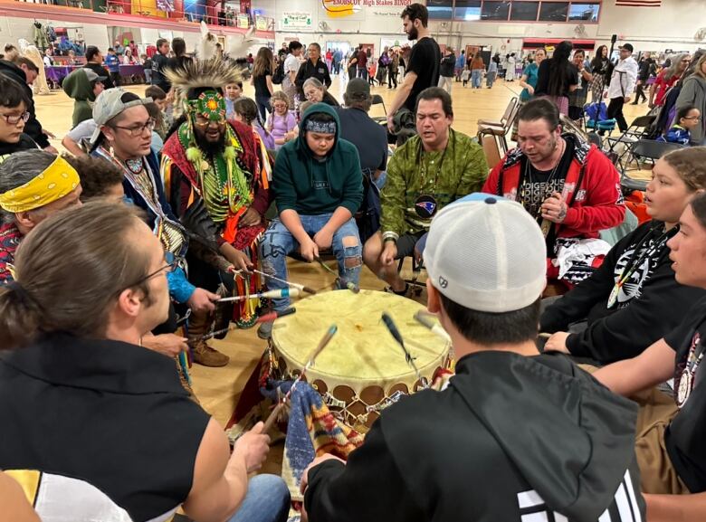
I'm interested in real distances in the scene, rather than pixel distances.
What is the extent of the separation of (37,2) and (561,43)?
51.8 ft

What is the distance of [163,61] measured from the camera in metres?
7.39

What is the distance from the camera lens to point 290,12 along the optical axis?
24.6 m

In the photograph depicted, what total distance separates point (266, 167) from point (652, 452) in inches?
98.4

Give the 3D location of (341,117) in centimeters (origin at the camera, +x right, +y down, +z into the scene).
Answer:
(-9, -115, 380)

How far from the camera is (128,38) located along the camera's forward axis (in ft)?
60.7

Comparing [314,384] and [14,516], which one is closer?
[14,516]

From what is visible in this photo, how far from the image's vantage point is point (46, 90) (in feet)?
44.1

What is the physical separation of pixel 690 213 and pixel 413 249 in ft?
5.95

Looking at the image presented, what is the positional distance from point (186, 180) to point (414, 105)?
2.62 m

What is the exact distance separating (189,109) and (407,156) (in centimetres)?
137

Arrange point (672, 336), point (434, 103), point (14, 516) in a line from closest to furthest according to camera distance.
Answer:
point (14, 516) < point (672, 336) < point (434, 103)

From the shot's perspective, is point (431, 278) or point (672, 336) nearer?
point (431, 278)

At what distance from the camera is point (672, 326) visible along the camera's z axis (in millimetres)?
1704

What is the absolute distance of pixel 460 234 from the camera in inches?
36.1

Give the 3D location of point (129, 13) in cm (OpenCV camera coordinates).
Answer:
(-882, -980, 1880)

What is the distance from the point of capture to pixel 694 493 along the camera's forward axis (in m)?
1.18

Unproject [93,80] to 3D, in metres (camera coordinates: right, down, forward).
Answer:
(-2.79, -1.95, 5.12)

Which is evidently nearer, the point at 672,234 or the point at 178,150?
the point at 672,234

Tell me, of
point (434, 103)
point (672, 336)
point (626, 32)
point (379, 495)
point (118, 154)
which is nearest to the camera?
point (379, 495)

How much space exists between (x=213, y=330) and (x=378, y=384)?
58.6 inches

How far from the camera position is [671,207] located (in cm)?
188

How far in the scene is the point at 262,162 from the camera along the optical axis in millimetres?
3045
